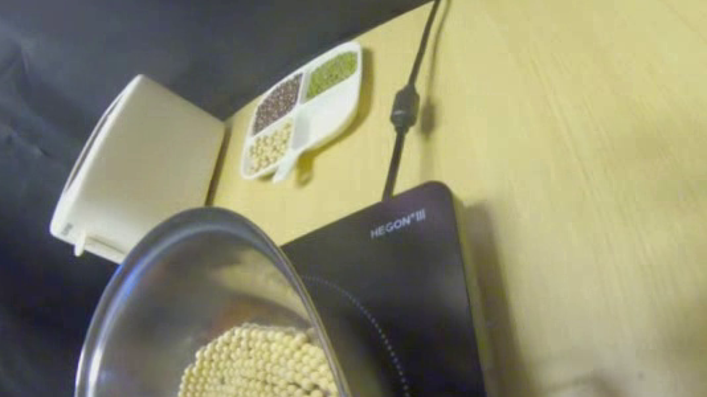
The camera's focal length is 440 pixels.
**Question:** What's the distance from my viewpoint to pixel column 678, row 380? A rough figure will do.
**Answer:** 0.13 m

**Question:** Who's closer to the camera, the pot at column 201, row 307 or pixel column 565, row 273?
**Answer:** Pixel column 565, row 273

**Question:** When you look at this photo, can you tell me which of the two, pixel column 351, row 254 or pixel column 515, row 377, is positioned farther away from the camera that took it?
**Answer:** Pixel column 351, row 254

**Question:** Which sits further from the lens, the cooktop at column 400, row 267 or pixel column 126, row 143?
**Answer:** Pixel column 126, row 143

**Question:** Is pixel column 658, row 335 farther from the camera than pixel column 599, row 225, or is it the other way around?
**Answer:** Pixel column 599, row 225

